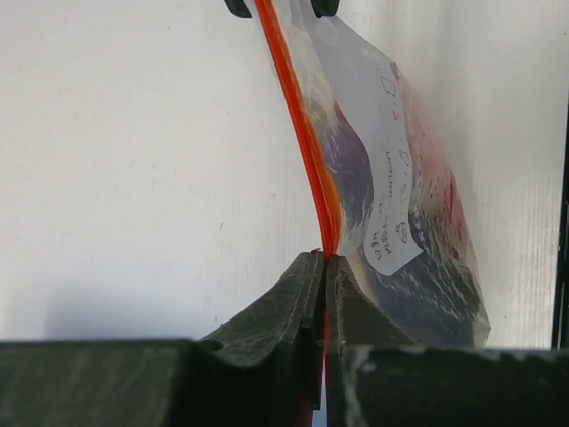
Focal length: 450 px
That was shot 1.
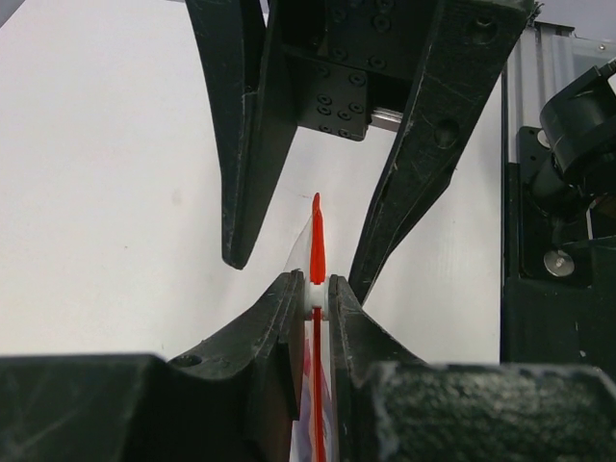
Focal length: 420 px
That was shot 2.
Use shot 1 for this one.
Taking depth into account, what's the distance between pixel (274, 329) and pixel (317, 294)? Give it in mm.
25 mm
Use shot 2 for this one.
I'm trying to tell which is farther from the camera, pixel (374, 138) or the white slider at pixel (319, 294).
Pixel (374, 138)
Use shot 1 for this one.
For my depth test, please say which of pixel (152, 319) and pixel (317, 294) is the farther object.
Pixel (152, 319)
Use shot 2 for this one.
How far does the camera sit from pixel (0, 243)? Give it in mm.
443 mm
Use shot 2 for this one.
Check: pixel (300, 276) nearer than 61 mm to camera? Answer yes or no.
No
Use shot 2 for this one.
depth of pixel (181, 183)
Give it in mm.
472 mm
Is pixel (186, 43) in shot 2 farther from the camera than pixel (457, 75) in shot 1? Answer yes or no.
Yes
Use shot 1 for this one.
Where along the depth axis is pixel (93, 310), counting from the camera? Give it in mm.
494 mm
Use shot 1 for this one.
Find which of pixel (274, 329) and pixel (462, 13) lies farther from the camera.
Pixel (462, 13)
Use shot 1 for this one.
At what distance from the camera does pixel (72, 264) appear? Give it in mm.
505 mm
